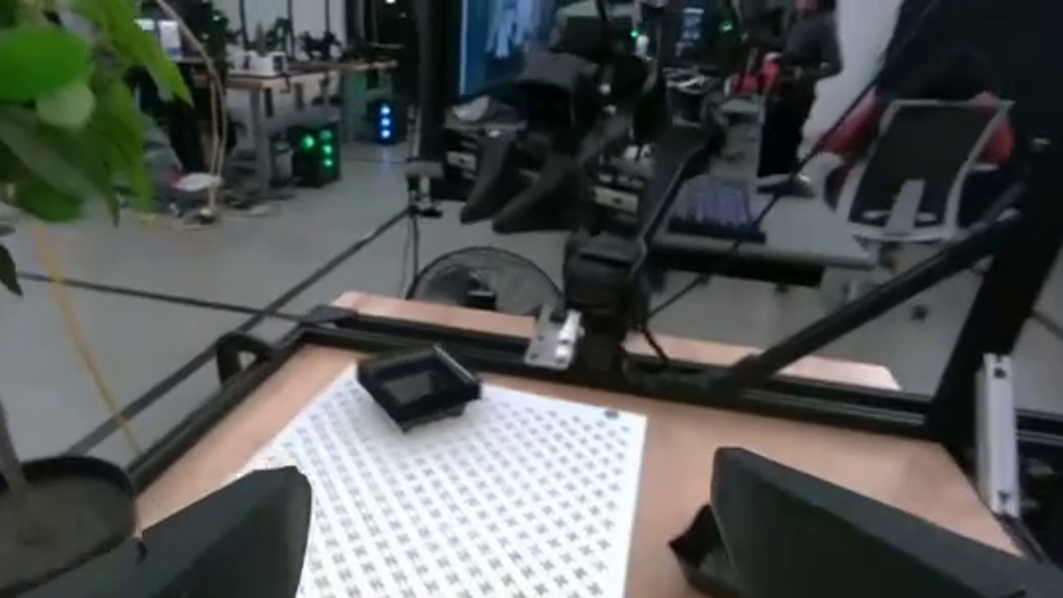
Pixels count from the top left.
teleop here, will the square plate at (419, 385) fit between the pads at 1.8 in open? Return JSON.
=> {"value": false}
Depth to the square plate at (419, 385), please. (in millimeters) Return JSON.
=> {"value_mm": 425}
